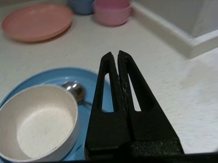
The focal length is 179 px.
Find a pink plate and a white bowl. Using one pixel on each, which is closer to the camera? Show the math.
Pink plate: at (38, 22), depth ≈ 56.2 cm
White bowl: at (35, 122), depth ≈ 29.6 cm
Depths: 29.6 < 56.2
Answer: white bowl
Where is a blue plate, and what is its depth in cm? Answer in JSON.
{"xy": [53, 76], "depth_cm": 36.8}
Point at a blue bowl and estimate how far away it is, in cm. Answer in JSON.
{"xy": [82, 0], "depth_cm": 58.5}
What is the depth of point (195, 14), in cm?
39.4
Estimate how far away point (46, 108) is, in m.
0.307
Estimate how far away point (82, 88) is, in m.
0.343
